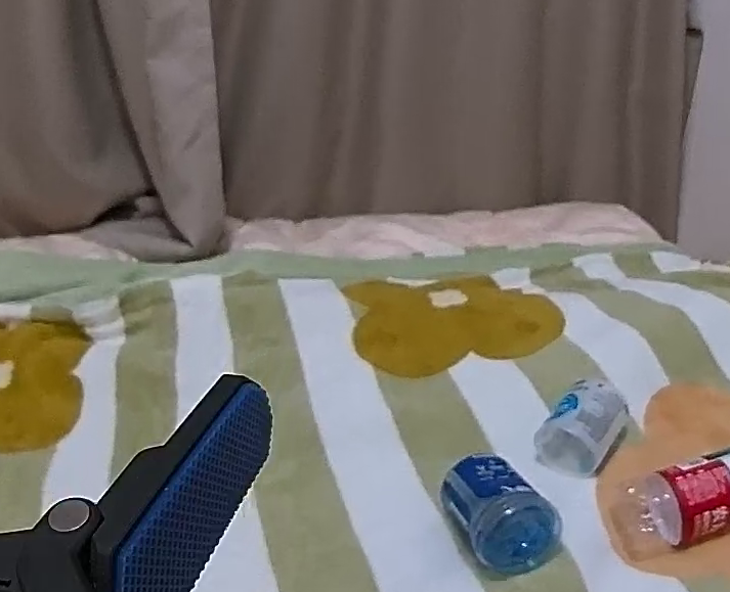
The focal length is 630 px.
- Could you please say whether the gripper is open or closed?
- Only one finger is in view and it isn't holding anything, so I'm afraid I can't tell for certain whether the gripper is open or closed.
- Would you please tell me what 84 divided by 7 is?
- 84 divided by 7 is 12.
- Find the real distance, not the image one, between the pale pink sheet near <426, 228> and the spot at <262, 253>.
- about 28.9 centimetres
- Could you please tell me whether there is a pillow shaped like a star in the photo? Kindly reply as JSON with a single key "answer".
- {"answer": "no"}
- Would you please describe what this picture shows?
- Three small plastic containers lie on a striped, flower-patterned blanket in front of a greyish-brown curtain, with a black and blue gripper finger reaching in from the lower left.
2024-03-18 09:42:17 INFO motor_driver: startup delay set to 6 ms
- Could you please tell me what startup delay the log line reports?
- 6 ms
